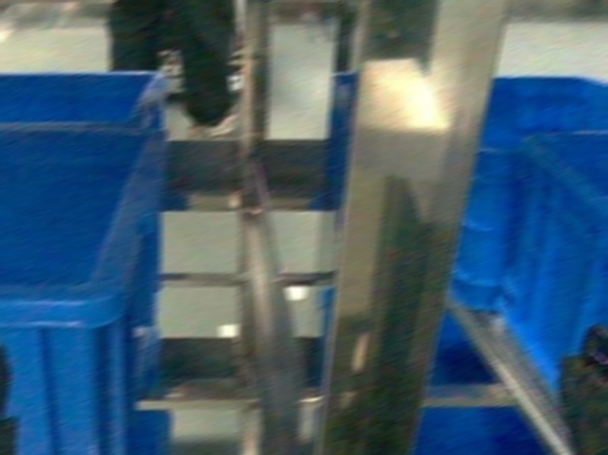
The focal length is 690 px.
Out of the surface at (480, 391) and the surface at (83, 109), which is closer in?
The surface at (480, 391)

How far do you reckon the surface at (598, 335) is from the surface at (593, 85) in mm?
1001 millimetres

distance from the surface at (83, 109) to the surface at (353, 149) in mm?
776 millimetres

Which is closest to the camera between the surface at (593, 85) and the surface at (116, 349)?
The surface at (116, 349)

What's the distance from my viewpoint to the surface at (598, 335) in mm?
98 millimetres

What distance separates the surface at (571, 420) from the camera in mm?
110 millimetres

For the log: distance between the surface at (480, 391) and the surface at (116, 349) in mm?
378 millimetres

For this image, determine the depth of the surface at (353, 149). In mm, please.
207 millimetres

